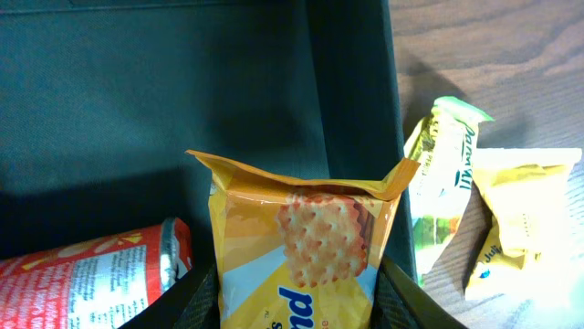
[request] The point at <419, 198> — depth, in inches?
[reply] Close to 7.3 inches.
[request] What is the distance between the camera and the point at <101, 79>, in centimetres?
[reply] Estimated at 14.8 centimetres.
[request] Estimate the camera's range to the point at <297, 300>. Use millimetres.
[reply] Its depth is about 81 millimetres.
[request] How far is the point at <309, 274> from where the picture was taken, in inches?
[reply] Approximately 3.1 inches.
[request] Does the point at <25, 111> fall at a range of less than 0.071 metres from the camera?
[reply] no
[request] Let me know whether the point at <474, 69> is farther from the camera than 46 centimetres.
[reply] no
